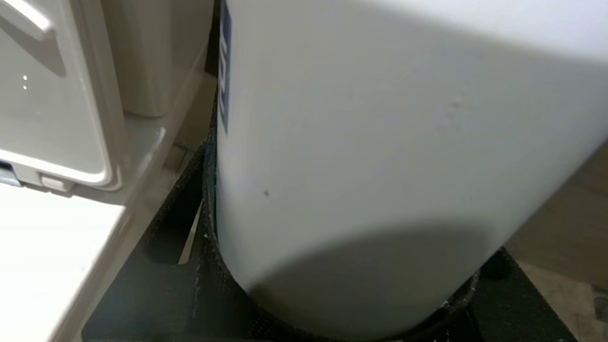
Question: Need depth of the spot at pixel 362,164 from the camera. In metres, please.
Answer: 0.048 metres

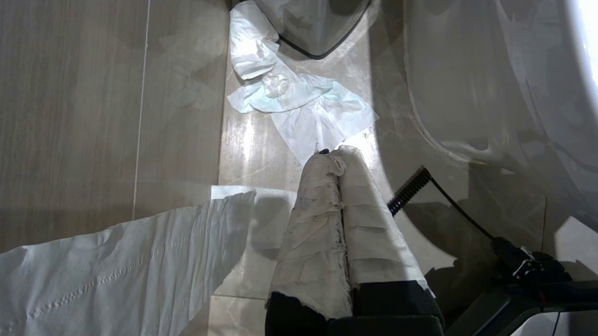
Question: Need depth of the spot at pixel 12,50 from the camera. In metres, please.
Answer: 0.203 metres

